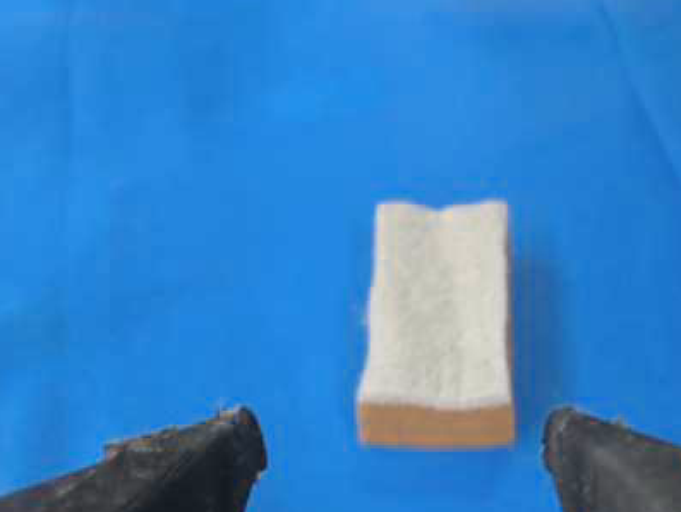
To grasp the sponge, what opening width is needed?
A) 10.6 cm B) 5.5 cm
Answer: B
